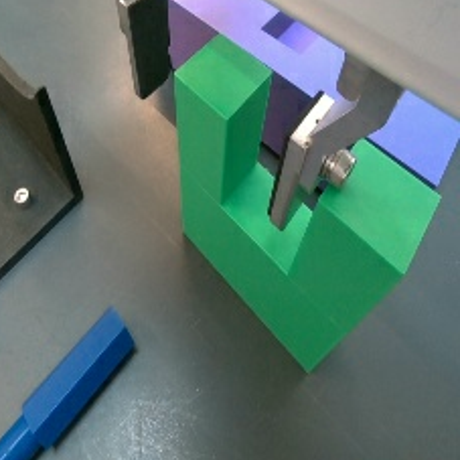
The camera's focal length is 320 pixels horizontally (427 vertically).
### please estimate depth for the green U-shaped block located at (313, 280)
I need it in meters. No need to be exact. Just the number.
0.13

